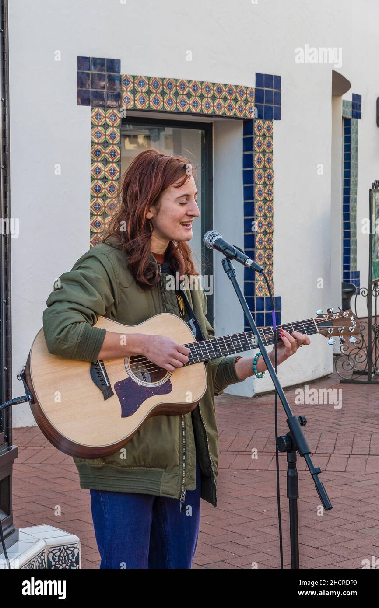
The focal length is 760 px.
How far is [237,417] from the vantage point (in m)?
7.21

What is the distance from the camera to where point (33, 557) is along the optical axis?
3283mm

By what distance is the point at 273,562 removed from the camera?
13.2 ft

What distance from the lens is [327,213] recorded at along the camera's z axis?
8867 millimetres

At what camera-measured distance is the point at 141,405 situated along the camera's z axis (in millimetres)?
2627

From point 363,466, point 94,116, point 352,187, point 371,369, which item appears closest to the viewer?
point 363,466

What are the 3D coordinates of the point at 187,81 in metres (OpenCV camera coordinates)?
(-0.01, -2.16, 7.37)

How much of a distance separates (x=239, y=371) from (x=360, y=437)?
3.86 m

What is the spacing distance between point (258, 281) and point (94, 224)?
6.23ft

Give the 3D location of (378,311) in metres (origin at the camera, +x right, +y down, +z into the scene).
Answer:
(3.34, 0.14, 13.39)

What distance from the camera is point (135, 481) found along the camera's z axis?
254 cm

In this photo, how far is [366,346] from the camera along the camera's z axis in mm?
8977

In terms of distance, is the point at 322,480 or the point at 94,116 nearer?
the point at 322,480

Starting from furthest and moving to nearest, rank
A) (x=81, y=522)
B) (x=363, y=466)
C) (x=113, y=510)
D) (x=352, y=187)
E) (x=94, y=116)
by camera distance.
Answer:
(x=352, y=187)
(x=94, y=116)
(x=363, y=466)
(x=81, y=522)
(x=113, y=510)

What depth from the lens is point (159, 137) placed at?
310 inches

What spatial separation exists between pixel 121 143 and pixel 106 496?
18.2 feet

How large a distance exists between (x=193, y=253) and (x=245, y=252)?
185 inches

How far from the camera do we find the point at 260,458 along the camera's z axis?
5941mm

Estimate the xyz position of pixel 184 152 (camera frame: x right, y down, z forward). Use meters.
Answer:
(-0.06, -1.55, 7.72)

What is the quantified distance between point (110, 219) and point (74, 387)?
67 centimetres

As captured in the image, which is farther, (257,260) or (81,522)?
(257,260)

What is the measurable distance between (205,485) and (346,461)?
330 centimetres

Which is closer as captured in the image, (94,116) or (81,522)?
(81,522)
